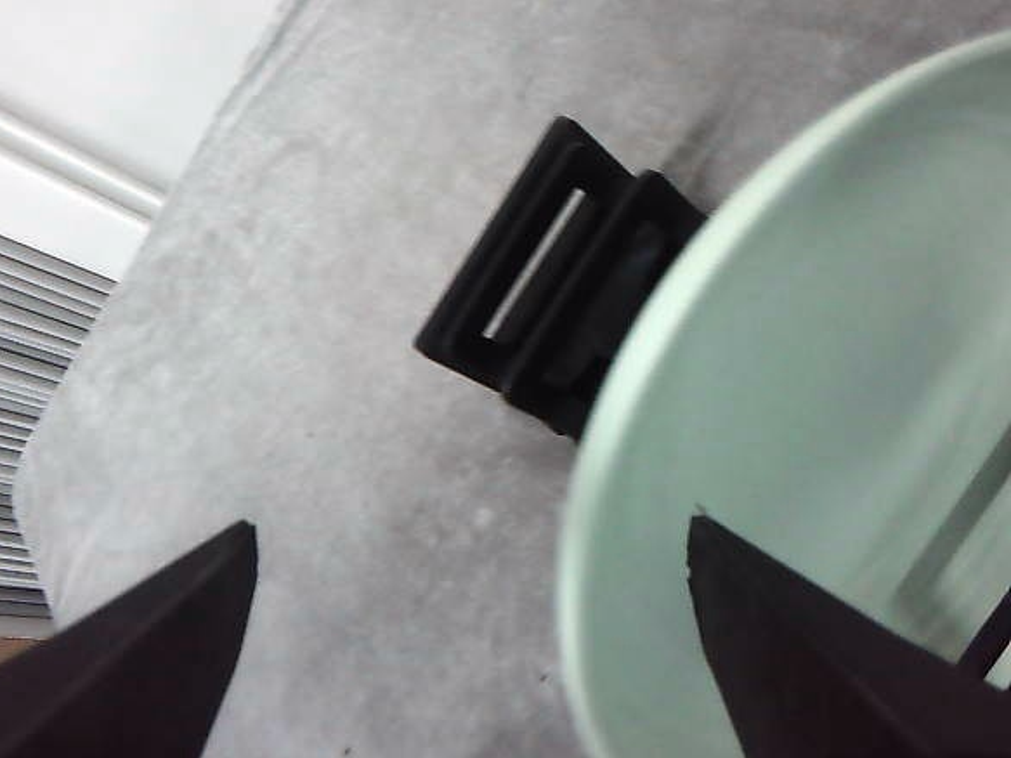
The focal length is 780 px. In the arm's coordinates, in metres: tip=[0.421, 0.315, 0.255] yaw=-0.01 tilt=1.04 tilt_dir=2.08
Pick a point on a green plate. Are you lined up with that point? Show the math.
Green plate: pixel (822, 411)
Where the gripper would land if it went straight down: (581, 577)
Offset right in the picture ≈ 0.036 m
Offset up in the picture ≈ 0.038 m
Picture right, in the arm's axes = (cos(yaw), sin(yaw)) = (cos(-0.01), sin(-0.01)) = (1.000, -0.010)
Picture up, in the arm's axes = (-sin(yaw), cos(yaw)) = (0.010, 1.000)
Move = offset right × picture right + offset up × picture up = 0.036 × (1.000, -0.010) + 0.038 × (0.010, 1.000) = (0.036, 0.038) m
Target = tip + move = (0.421, 0.315) + (0.036, 0.038) = (0.457, 0.353) m
Length of the move = √(0.036² + 0.038²) = 0.052 m
Lined up (within 0.02 m)? 0.052 ≥ 0.02, so no
